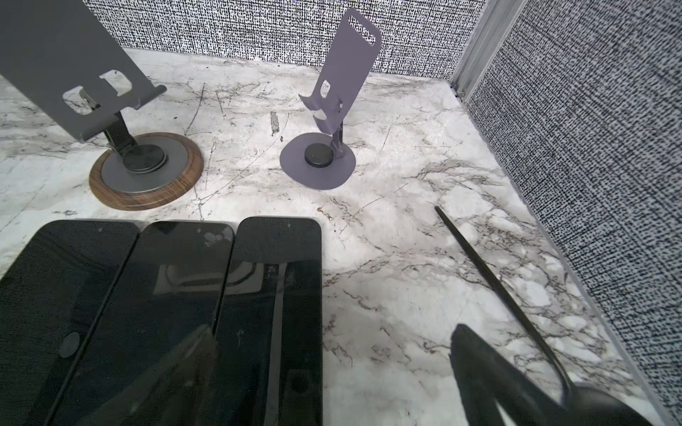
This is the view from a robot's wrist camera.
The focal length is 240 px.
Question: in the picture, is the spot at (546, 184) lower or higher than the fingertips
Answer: Higher.

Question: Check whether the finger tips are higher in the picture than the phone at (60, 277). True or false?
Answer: False.

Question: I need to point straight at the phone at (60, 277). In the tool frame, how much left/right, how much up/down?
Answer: 7.3 inches to the left and 1.1 inches down.

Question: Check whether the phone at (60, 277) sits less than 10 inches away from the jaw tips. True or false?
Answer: True.

